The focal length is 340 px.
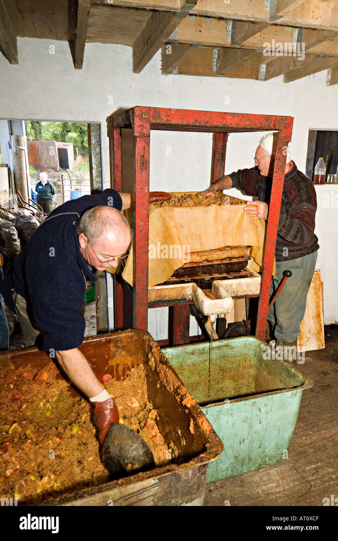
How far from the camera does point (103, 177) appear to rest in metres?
3.81

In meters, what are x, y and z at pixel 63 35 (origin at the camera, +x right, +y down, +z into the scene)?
(-0.99, -2.22, 3.19)

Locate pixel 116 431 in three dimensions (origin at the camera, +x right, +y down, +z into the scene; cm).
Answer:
(-28, 84, 177)

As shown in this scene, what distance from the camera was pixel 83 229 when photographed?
76.8 inches

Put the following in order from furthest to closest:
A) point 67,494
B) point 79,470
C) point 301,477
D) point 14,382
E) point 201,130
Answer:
point 201,130
point 301,477
point 14,382
point 79,470
point 67,494

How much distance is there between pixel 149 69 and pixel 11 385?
3323 mm

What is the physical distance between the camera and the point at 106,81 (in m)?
3.52

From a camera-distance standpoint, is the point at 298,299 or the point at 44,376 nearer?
the point at 44,376

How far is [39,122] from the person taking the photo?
63.1ft

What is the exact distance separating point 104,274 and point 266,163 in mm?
2184

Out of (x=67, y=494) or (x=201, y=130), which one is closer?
(x=67, y=494)

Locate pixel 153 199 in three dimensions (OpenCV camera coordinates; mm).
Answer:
(-139, -619, 2953)

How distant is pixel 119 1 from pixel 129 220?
1568 mm

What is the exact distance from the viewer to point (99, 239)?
1874 mm

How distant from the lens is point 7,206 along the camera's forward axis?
6.62 meters

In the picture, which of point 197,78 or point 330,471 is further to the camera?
point 197,78

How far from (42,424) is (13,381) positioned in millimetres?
318

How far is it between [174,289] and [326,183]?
3.12 meters

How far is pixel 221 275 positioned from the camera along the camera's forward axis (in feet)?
9.62

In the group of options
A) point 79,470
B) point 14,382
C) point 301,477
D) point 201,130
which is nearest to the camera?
point 79,470

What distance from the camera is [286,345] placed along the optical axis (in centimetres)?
382

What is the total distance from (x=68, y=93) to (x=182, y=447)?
3383 millimetres

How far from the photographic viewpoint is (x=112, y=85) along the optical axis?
3.55 m
